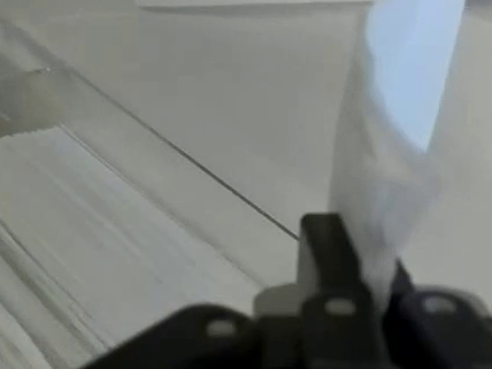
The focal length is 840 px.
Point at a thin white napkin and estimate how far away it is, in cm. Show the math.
Location: (419, 21)
Endpoints: (346, 82), (442, 102)
Span in the image = √((442 − 346)² + (102 − 82)²) = 98 px
Physical span ≈ 1.8 cm
Distance from the camera = focal length × physical span ÷ span in the image = 840 × 1.8 ÷ 98 = 15.4 cm
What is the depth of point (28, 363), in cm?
27.3
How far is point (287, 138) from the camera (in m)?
0.360
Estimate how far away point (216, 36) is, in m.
0.373
